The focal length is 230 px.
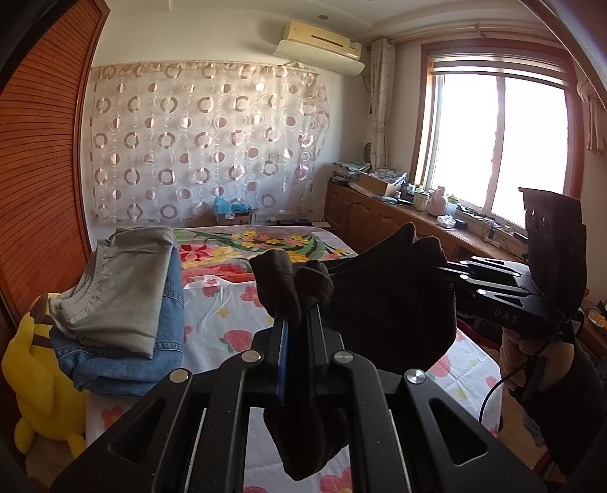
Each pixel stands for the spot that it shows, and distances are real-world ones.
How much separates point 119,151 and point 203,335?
1.933 meters

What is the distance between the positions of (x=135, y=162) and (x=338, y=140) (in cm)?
190.4

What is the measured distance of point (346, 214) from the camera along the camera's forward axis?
6.967 ft

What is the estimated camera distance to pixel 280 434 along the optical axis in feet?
0.303

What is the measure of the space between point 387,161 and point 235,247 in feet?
5.603

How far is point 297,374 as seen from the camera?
0.320 feet

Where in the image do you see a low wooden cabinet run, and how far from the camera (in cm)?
[383,220], 173.0 cm

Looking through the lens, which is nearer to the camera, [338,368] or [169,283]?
[338,368]

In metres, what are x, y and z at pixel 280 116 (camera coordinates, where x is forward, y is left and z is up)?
(1.807, 0.153, 1.233)

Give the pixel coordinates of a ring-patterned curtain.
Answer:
(205, 140)

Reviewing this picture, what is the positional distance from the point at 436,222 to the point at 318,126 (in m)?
1.375

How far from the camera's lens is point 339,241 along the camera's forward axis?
1.542 metres

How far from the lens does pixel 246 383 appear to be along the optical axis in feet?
0.216

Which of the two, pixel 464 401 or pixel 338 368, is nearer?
pixel 338 368

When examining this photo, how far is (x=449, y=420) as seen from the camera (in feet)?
0.147

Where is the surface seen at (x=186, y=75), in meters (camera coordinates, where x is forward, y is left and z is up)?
(1.316, 0.905, 1.464)

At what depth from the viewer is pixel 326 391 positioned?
0.064m

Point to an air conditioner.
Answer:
[322, 41]

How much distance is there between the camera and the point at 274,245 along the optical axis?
4.304ft

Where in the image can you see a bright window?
(497, 144)

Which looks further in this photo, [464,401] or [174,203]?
[174,203]
